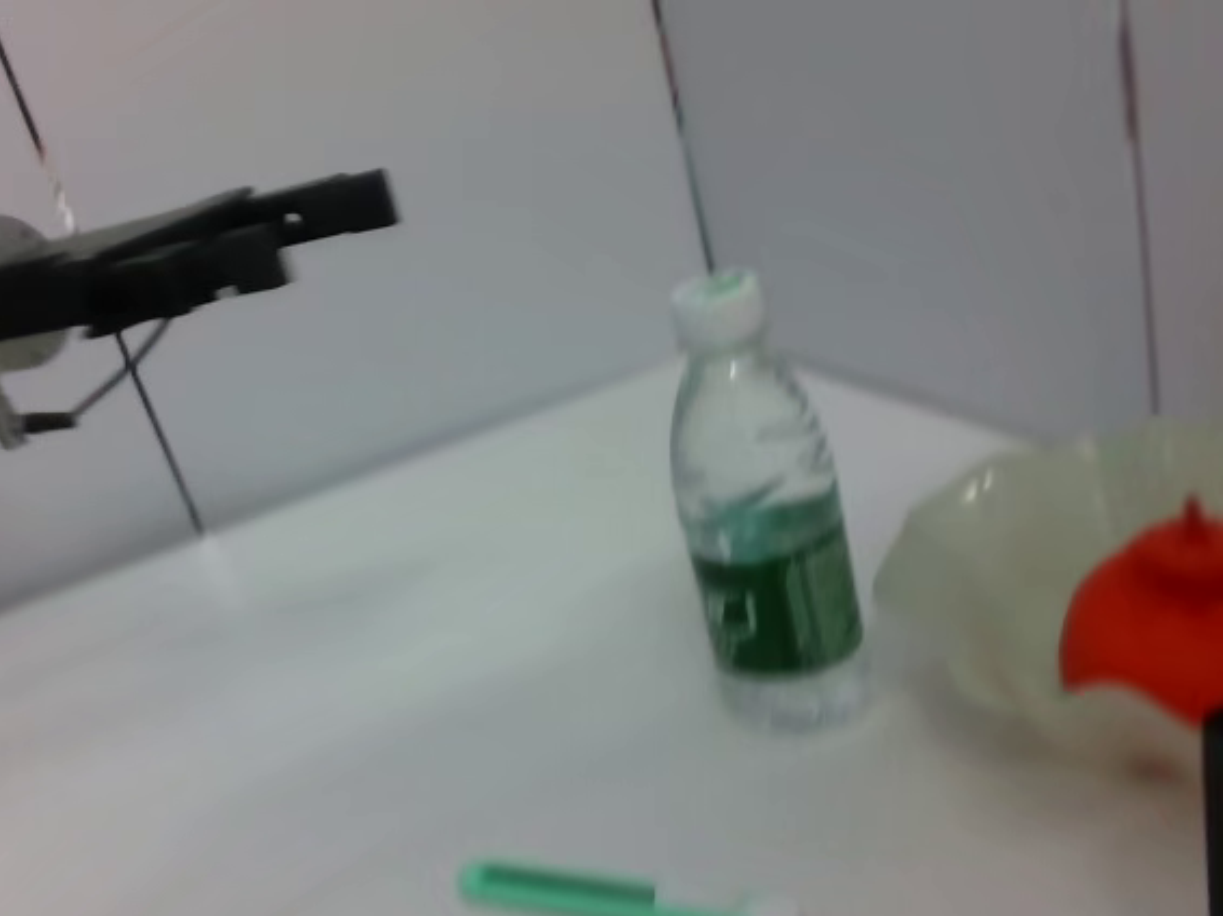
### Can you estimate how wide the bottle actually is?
2.3 inches

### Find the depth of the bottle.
18.5 inches

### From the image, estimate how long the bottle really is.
6.9 inches

